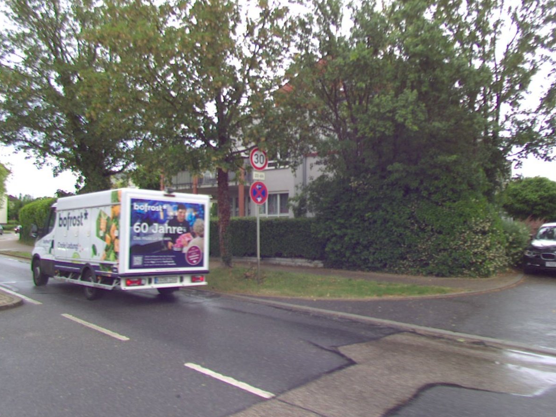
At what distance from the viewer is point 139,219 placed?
8.35 metres

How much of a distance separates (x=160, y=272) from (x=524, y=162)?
12550 mm

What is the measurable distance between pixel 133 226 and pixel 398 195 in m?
7.76

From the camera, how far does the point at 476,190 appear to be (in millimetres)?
12720

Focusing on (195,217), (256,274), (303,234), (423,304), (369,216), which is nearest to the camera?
(195,217)

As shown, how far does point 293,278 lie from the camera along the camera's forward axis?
48.8ft

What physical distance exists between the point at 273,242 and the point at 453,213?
22.9 ft

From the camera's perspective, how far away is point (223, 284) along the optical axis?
919 centimetres

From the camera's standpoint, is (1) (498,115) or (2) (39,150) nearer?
(1) (498,115)

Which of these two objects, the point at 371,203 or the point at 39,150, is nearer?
the point at 371,203

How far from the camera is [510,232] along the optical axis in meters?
13.5

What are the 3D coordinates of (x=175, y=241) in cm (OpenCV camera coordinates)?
(-185, 59, 851)

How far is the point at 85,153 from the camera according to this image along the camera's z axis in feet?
62.3

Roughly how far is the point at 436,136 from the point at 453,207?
1974 mm

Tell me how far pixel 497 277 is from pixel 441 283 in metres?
1.46

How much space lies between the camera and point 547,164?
14.3 metres

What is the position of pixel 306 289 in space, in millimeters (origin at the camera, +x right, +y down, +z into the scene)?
(716, 2016, 11857)

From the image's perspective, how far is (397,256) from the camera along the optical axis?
45.0 ft

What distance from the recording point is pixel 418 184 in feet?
42.4

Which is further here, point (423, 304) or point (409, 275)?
point (409, 275)

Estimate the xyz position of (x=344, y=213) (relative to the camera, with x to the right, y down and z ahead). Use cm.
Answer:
(207, 16, 1442)

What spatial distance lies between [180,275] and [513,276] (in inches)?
381

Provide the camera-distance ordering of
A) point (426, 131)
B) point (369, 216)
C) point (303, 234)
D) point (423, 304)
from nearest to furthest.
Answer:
point (423, 304) → point (426, 131) → point (369, 216) → point (303, 234)
